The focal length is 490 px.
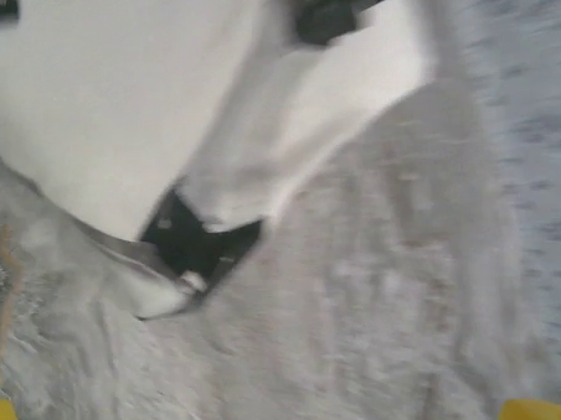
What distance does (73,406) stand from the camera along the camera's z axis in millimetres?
199

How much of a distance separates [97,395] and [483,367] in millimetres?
367

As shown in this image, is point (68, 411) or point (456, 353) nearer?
point (68, 411)

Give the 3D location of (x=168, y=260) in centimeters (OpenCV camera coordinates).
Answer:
(-4.5, 2.0, 19.0)

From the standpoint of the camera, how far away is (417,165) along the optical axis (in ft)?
1.168

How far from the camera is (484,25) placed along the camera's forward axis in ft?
1.292

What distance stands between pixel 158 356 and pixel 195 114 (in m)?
0.115

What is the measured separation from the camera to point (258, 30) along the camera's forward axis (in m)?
0.208

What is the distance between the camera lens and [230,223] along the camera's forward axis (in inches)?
8.35

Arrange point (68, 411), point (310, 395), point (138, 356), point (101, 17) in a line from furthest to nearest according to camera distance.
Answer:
point (310, 395) → point (138, 356) → point (68, 411) → point (101, 17)

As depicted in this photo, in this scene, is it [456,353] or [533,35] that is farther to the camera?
[456,353]

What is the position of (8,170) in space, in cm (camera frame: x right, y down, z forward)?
(-10.3, -1.5, 17.9)

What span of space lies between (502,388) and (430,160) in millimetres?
264

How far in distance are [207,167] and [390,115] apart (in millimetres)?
167

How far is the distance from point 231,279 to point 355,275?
3.94 inches

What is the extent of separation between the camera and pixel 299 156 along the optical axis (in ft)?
0.776

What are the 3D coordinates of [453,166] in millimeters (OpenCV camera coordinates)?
(133, -33, 388)

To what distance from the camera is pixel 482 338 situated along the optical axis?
44.3 cm

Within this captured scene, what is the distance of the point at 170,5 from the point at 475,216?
32.2cm

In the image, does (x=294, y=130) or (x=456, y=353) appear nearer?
(x=294, y=130)

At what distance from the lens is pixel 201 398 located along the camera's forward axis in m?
0.244

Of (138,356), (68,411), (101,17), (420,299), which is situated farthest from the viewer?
(420,299)

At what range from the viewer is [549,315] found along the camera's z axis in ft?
1.778
